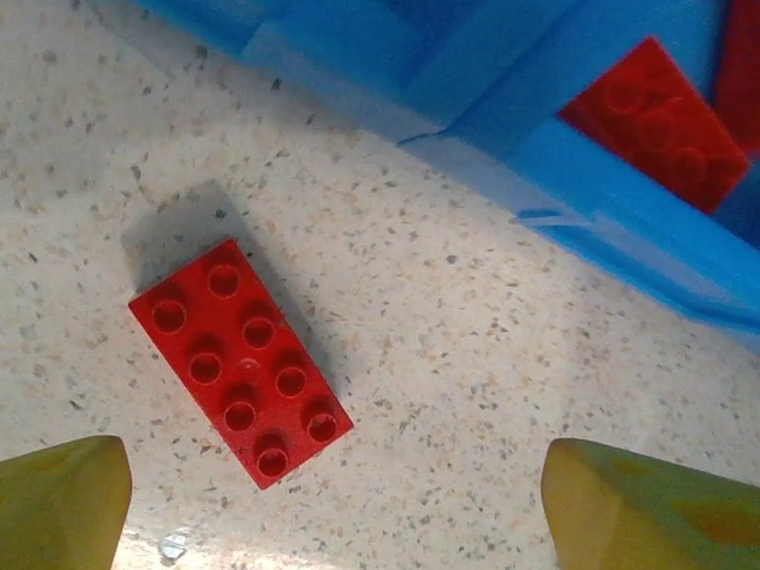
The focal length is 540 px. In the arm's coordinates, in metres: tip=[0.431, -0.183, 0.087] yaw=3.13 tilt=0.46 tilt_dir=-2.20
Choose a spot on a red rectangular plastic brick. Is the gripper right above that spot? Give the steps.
Red rectangular plastic brick: pixel (741, 91)
Going straight down, the gripper lands at: (281, 379)
Offset right in the image: about 0.153 m
Offset up in the image: about 0.085 m
Image right, in the arm's axes = (cos(yaw), sin(yaw)) = (cos(3.13), sin(3.13)) = (-1.000, 0.012)
Image up, in the arm's axes = (-sin(yaw), cos(yaw)) = (-0.012, -1.000)
Move = offset right * image right + offset up * image up = 0.153 * (-1.000, 0.012) + 0.085 * (-0.012, -1.000) = (-0.154, -0.083) m
Goal = tip + move = (0.431, -0.183) + (-0.154, -0.083) = (0.277, -0.266) m
Distance to move = sqrt((-0.154)^2 + (-0.083)^2) = 0.175 m
Lined up (within 0.02 m)? 0.175 >= 0.02, so no
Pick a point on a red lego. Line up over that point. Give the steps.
Red lego: pixel (214, 322)
Going straight down, the gripper lands at: (281, 379)
Offset right in the image: about -0.017 m
Offset up in the image: about 0.016 m
Image right, in the arm's axes = (cos(yaw), sin(yaw)) = (cos(3.13), sin(3.13)) = (-1.000, 0.012)
Image up, in the arm's axes = (-sin(yaw), cos(yaw)) = (-0.012, -1.000)
Move = offset right * image right + offset up * image up = -0.017 * (-1.000, 0.012) + 0.016 * (-0.012, -1.000) = (0.017, -0.016) m
Goal = tip + move = (0.431, -0.183) + (0.017, -0.016) = (0.448, -0.199) m
Distance to move = sqrt(0.017^2 + (-0.016)^2) = 0.023 m
Lined up already (within 0.02 m)? 0.023 >= 0.02, so no
